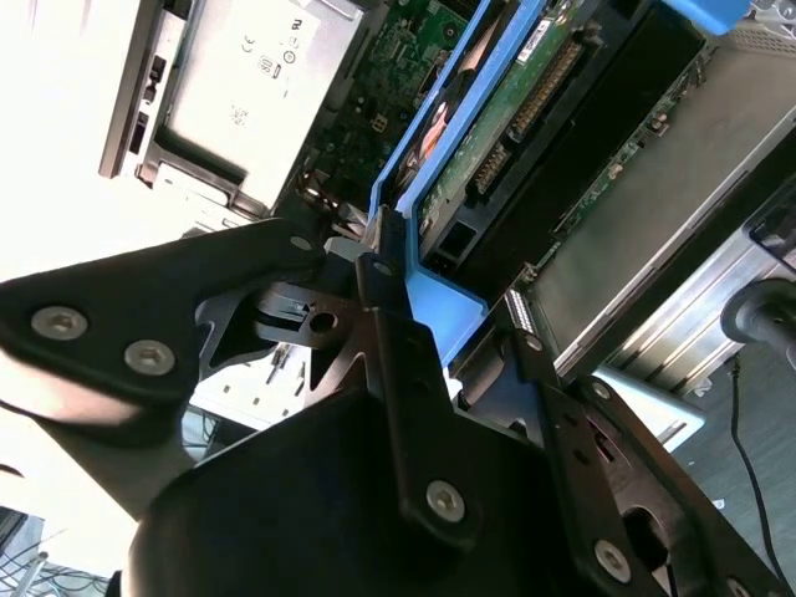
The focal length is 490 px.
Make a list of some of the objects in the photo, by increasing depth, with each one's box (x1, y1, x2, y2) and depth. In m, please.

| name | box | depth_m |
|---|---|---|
| green circuit board | [317, 0, 466, 193] | 0.392 |
| green circuit board | [534, 45, 715, 272] | 0.411 |

